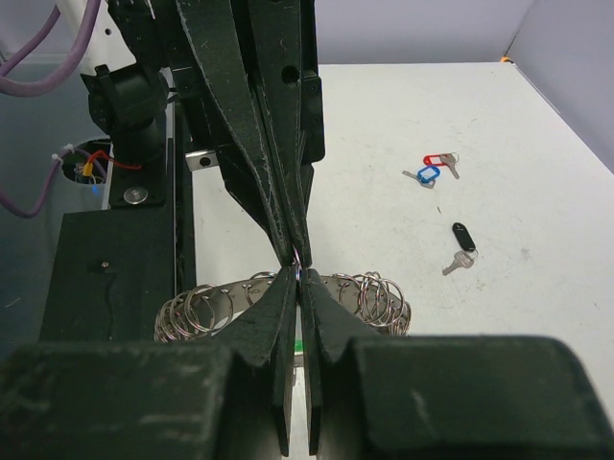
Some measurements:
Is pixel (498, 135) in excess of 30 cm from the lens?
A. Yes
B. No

A.

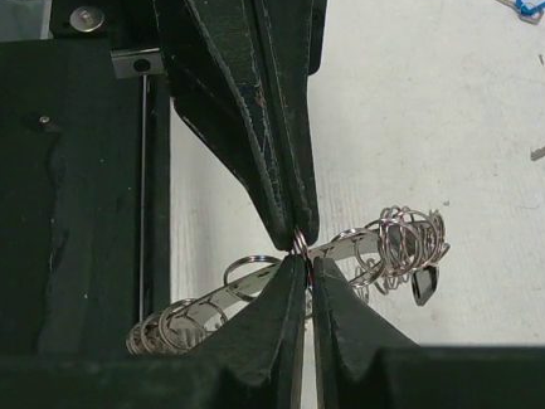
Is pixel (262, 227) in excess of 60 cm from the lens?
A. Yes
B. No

B.

